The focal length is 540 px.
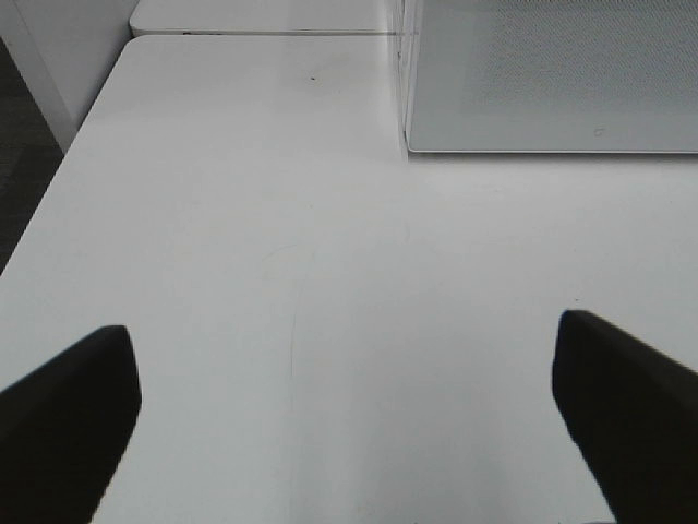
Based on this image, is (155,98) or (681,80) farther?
(155,98)

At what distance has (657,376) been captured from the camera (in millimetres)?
89

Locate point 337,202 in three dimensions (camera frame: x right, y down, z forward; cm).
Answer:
(-0.9, -3.3, 50.2)

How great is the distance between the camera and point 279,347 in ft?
1.324

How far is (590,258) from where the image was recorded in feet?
1.489

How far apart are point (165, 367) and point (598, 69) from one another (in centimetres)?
42.0

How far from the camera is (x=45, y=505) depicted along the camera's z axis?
3.42 inches

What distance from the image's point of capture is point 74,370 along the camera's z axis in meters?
0.097

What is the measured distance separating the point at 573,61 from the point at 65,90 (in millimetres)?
489

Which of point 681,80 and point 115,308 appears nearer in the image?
point 115,308

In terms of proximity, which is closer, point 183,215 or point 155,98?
point 183,215

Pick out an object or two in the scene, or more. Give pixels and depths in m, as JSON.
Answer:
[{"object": "white table", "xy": [273, 252], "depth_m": 0.464}, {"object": "white microwave", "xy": [556, 76], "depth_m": 0.460}]

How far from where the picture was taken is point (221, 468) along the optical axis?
0.348 m

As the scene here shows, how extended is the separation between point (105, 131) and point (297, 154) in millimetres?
210

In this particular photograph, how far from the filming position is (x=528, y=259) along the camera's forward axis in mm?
455

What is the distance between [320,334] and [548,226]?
0.226m

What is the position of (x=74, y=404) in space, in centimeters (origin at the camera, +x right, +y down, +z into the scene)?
(-4.8, 2.9, 9.6)

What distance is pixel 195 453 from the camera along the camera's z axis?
354mm
